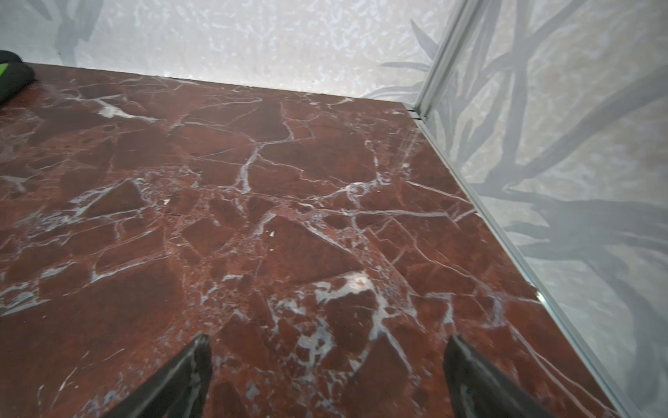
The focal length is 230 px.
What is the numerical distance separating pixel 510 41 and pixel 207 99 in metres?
0.444

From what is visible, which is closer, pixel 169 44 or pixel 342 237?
pixel 342 237

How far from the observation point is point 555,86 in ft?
0.941

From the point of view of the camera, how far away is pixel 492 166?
36.7 cm

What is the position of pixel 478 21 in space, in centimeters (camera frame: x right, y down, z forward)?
(24.8, -28.5, 38.0)

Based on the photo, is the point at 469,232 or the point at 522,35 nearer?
the point at 469,232

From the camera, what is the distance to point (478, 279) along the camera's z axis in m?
0.228

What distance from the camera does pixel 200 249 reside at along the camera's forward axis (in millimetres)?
197

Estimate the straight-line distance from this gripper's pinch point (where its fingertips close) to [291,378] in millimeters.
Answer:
81

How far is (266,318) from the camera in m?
0.173

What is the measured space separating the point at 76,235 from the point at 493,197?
1.619 feet

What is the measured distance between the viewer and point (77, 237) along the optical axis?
0.185 meters

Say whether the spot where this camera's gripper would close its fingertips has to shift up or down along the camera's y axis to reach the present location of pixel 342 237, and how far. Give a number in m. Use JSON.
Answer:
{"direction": "up", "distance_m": 0.026}

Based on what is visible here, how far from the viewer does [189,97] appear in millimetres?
336

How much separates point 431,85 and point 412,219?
322 millimetres

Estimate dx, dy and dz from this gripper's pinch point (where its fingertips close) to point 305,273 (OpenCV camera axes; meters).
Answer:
(-0.018, 0.000, 0.105)

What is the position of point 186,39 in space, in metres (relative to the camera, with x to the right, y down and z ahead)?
(-0.216, -0.247, 0.364)

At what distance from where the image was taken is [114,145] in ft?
0.831

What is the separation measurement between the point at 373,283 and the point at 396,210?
0.307ft

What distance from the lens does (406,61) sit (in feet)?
1.452

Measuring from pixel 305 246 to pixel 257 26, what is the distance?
1.147 ft

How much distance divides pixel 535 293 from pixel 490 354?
0.092 m

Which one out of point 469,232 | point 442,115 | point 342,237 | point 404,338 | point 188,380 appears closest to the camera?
point 188,380

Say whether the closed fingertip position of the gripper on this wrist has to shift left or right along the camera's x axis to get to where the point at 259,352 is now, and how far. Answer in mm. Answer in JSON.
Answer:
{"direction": "left", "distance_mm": 46}

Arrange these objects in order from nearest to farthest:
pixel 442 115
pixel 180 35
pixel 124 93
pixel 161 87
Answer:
pixel 124 93, pixel 161 87, pixel 180 35, pixel 442 115

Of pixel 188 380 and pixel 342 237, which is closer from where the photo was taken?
pixel 188 380

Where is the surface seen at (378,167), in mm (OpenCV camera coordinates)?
(70, -53, 313)
